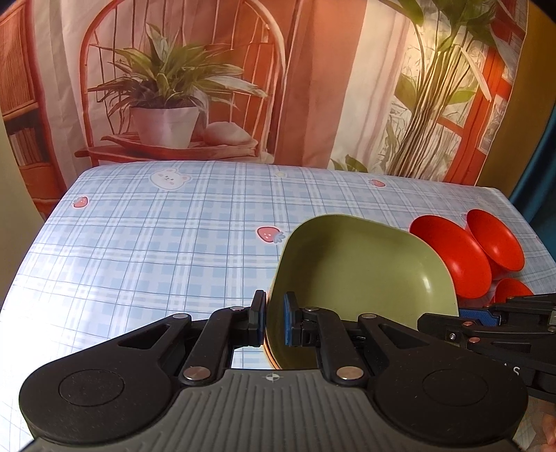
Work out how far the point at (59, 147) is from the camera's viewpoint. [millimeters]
Roughly 462mm from the viewpoint.
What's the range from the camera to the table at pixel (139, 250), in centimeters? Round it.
26cm, roughly.
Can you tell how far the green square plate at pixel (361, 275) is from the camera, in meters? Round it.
0.21m, roughly.
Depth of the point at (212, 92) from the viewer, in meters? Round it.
Roughly 0.41m.
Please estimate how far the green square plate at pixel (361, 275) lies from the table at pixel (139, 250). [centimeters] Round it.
Looks like 23cm.
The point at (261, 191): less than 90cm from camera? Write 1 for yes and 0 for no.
1
